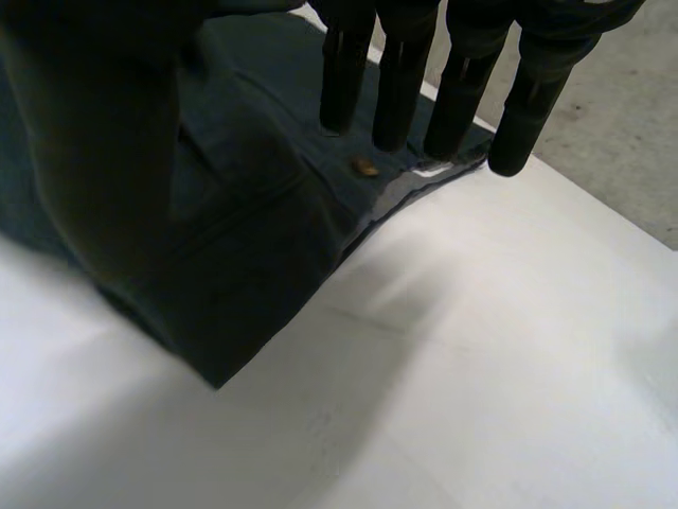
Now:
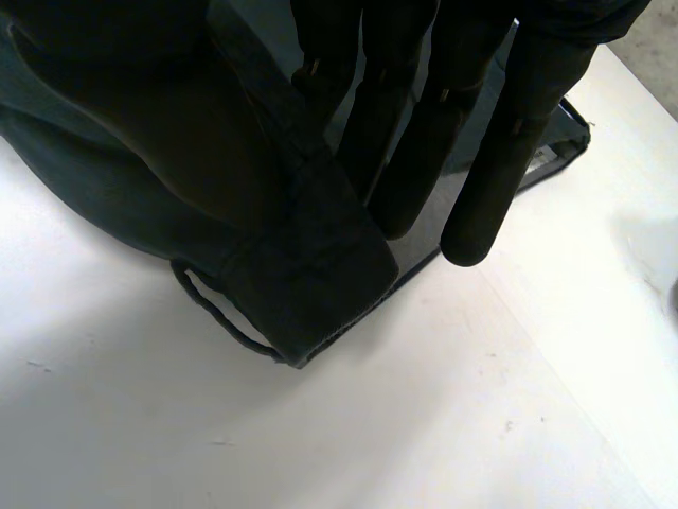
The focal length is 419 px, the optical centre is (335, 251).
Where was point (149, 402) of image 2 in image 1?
out of view
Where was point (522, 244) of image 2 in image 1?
[535, 449]
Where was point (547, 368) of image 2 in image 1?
out of view
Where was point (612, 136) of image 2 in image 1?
[566, 239]
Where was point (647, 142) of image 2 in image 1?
[598, 236]
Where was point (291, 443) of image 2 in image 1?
out of view
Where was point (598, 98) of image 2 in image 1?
[534, 199]
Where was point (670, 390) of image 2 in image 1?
out of view
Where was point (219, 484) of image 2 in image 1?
out of view
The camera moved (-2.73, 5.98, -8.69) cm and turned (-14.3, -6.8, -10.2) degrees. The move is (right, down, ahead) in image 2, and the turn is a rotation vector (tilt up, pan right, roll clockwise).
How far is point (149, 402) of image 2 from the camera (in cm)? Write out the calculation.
Same point in image 1: out of view, so can't triangulate
Depth ~ 13.9 cm
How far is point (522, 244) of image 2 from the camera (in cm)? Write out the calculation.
Same point in image 1: (535, 449)
Lens distortion: small
Without the rotation = (535, 449) rotated by (14.3, 6.8, 10.2) degrees = (549, 375)
Parallax in y = 375 - 244 = 131 px
Pixels from centre = 375 - 251 = 124 px
Depth = (focal length * move down - pixels from centre * move ahead) / parallax = (419 * 5.98 - 124 * (-8.69)) / 131 = (2505.62 - (-1077.56)) / 131 = 3583.18 / 131 = 27.4 cm
